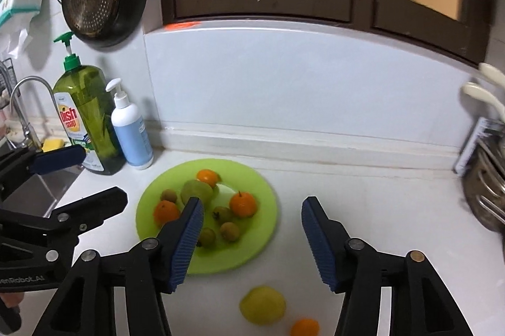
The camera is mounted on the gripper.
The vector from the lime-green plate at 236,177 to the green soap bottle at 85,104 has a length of 30.0 cm.
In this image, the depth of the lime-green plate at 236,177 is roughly 37.8 cm.
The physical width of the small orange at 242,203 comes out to 3.9 cm.
